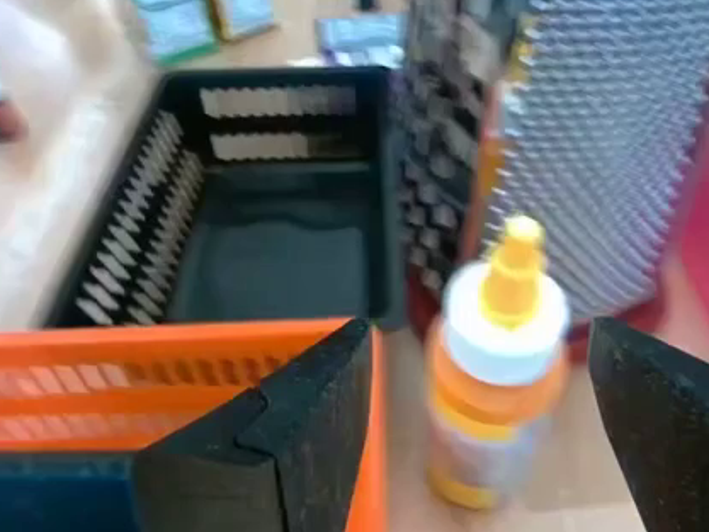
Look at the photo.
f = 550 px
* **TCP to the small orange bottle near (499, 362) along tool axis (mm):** 13
